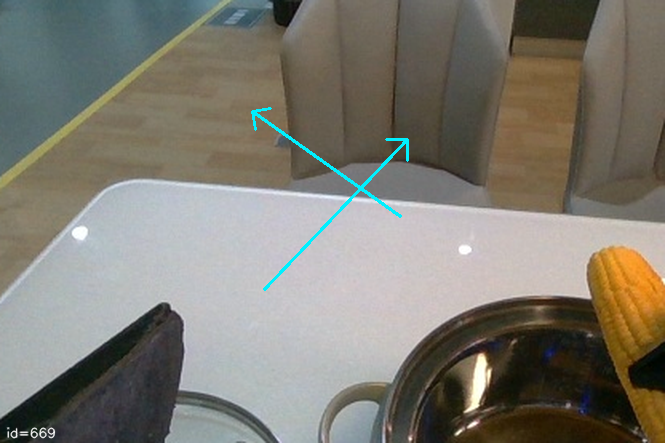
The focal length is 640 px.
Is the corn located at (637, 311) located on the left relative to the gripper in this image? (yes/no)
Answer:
No
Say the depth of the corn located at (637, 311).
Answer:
Approximately 32.9 centimetres.
